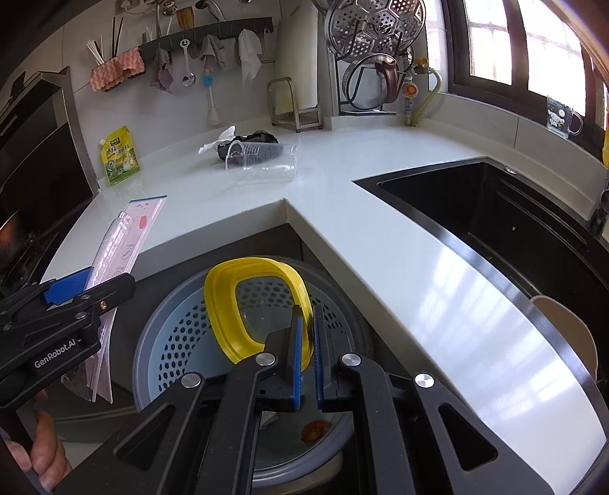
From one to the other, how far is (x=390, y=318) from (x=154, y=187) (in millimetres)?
500

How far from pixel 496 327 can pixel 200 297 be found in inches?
13.07

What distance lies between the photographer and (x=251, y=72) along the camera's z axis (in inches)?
20.48

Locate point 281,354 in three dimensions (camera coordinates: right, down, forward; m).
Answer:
(-0.009, 0.035, 0.082)

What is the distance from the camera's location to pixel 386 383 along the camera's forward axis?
0.062 metres

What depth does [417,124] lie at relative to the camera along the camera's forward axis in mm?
616

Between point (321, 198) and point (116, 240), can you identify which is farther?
point (321, 198)

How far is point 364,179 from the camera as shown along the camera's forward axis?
11.92 inches

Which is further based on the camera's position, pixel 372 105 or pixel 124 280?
pixel 372 105

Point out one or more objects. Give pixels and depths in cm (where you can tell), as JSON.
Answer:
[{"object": "bin", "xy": [178, 336], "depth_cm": 27.8}, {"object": "yellow lid ring", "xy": [250, 300]}, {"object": "black sink", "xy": [513, 225]}]

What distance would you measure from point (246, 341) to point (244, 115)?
775 millimetres

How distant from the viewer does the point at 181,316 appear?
28.0 centimetres

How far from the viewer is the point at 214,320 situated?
0.461 feet

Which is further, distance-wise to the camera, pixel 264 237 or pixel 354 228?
pixel 264 237

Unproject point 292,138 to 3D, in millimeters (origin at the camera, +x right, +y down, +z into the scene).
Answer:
(-35, -307, 532)

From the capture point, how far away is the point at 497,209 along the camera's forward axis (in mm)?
397

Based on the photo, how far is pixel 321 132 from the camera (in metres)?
0.558

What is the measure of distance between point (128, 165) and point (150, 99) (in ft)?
0.750
